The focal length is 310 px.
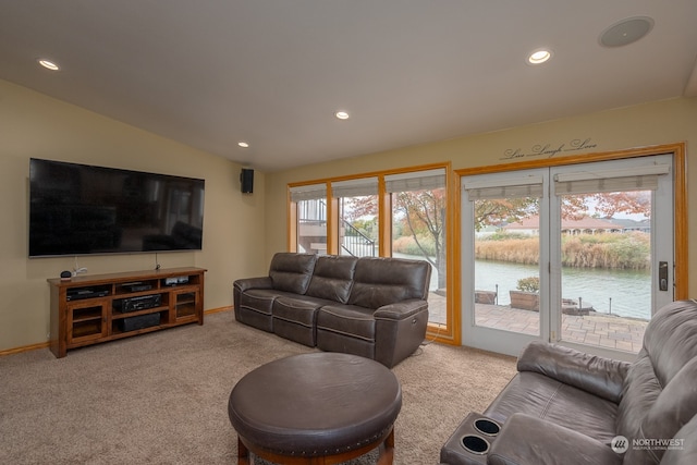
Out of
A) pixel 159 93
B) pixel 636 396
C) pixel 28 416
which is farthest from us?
pixel 159 93

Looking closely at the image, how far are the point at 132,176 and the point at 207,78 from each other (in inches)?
76.9

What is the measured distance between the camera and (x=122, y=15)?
2.16m

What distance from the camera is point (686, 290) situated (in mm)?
2459

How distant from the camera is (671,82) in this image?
7.54 ft

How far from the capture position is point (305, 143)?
4.15 metres

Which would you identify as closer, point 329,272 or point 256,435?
point 256,435

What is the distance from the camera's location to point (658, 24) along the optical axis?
5.83 feet

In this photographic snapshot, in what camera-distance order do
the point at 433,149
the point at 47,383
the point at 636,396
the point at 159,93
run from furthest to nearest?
the point at 433,149 → the point at 159,93 → the point at 47,383 → the point at 636,396

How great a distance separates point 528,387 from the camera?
1.68 metres

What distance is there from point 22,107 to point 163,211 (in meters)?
1.71

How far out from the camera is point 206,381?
2.66 metres

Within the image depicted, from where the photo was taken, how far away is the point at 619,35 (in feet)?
6.16

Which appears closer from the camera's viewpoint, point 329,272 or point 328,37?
point 328,37

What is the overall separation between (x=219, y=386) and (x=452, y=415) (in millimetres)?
1856

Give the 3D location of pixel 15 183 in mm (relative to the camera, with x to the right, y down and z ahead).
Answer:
(-3564, -525, 3312)

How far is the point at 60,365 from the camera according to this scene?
299 centimetres

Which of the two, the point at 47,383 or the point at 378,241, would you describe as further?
the point at 378,241

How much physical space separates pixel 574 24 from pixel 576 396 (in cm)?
210

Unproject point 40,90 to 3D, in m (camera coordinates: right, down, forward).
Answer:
(-3.39, -1.56, 3.41)

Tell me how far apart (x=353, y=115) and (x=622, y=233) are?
2730mm

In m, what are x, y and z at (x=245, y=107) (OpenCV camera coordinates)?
(-1.09, -1.33, 3.29)

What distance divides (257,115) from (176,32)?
1.25m
